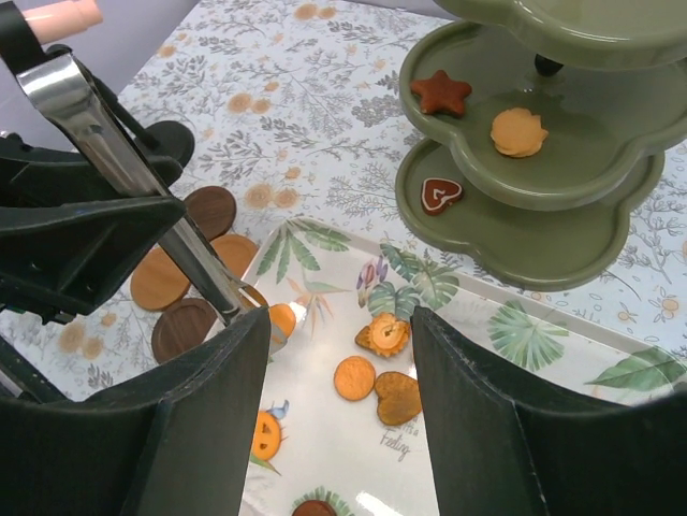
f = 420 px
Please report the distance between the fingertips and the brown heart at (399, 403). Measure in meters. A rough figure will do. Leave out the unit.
0.28

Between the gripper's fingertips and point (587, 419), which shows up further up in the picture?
The gripper's fingertips

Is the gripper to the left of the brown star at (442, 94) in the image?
Yep

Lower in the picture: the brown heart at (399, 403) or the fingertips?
The brown heart at (399, 403)

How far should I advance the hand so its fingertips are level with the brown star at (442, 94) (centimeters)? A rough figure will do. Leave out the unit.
25

